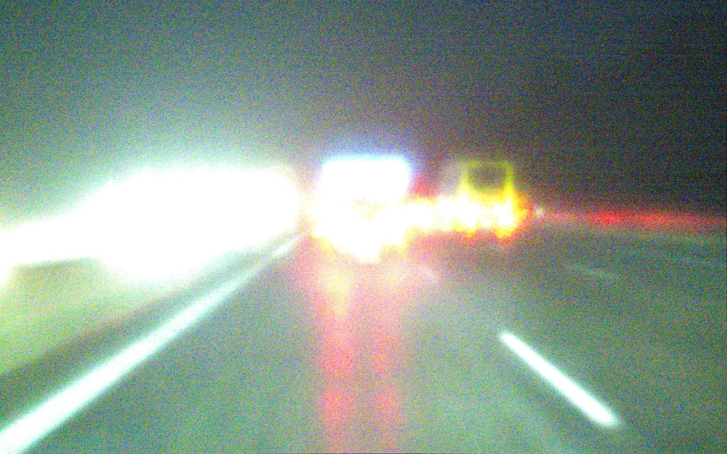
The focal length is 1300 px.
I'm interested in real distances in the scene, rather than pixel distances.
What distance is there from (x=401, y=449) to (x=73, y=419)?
2.63m

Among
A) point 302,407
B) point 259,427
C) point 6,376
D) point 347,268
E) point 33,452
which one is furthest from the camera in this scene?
point 347,268

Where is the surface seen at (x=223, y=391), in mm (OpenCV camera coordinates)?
(-1122, 1378, 10617)

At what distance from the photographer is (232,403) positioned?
9.86 m

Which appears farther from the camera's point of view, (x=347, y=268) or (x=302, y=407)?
(x=347, y=268)

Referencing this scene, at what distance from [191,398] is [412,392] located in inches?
70.5

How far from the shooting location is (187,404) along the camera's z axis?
32.1 feet

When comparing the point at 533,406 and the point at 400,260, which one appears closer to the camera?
the point at 533,406

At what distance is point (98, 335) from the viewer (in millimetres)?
14703

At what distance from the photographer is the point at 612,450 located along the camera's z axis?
26.6ft

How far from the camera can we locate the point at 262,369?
11.6 meters

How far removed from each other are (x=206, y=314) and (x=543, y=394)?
7.70 metres

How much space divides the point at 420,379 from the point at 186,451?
344cm

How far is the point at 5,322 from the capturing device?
11.9 m

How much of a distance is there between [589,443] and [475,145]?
202ft

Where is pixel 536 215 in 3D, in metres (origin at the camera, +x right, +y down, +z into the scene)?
(9.39, -0.38, 69.54)

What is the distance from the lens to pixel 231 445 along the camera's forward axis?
8263mm

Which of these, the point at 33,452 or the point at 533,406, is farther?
the point at 533,406

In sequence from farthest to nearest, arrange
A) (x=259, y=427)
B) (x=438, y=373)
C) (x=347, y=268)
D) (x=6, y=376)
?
(x=347, y=268) > (x=438, y=373) > (x=6, y=376) > (x=259, y=427)

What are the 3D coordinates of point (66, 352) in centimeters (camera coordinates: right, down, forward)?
(-305, 133, 1341)

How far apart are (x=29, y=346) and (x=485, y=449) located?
18.6 feet

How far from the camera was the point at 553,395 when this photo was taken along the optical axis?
1086 centimetres

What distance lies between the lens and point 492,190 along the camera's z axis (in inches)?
2739
